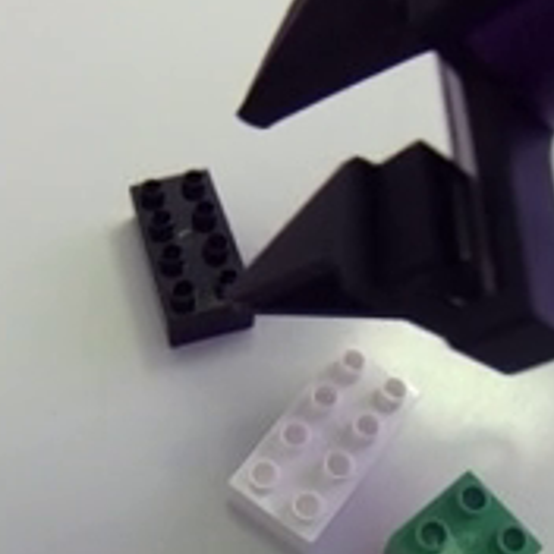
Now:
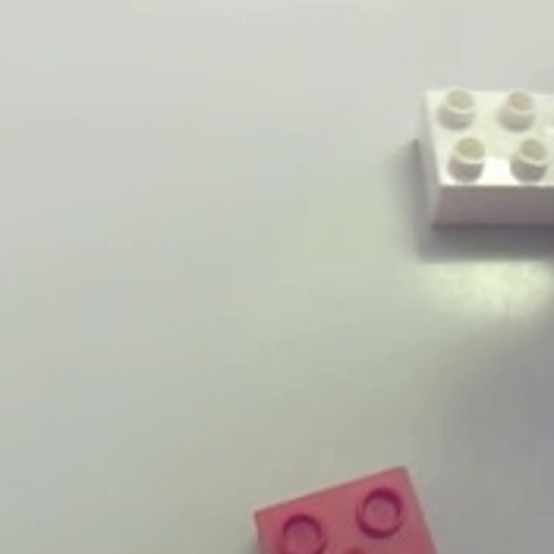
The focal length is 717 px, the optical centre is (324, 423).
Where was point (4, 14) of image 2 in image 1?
[62, 158]
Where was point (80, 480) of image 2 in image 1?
out of view
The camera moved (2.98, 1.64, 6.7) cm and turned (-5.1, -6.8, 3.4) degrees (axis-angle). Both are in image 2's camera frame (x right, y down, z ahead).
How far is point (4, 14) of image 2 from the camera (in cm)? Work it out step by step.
Same point in image 1: (62, 158)
Lens distortion: too large to triangulate
Depth by eye ≈ 20.9 cm
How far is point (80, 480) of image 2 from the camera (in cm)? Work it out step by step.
Same point in image 1: out of view, so can't triangulate
Depth by eye ≈ 15.8 cm
